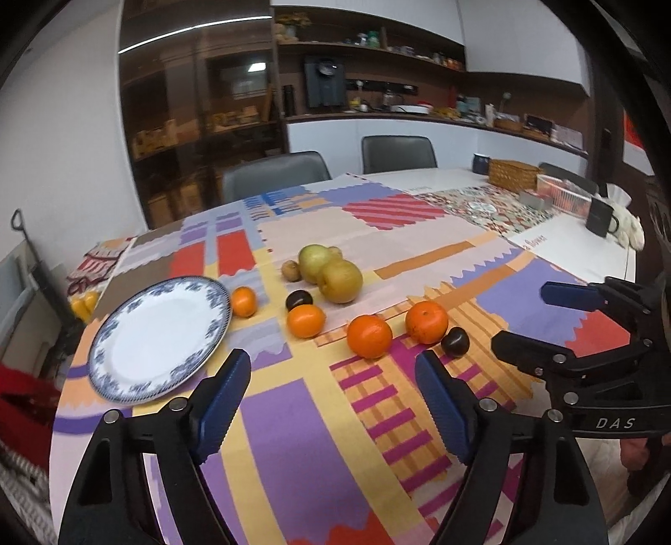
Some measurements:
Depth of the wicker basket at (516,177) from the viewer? That's 0.647 m.
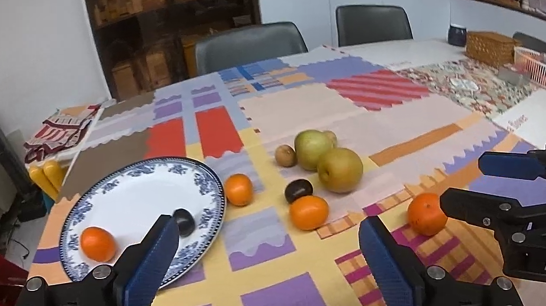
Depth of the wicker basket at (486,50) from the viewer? That's 0.608 m.
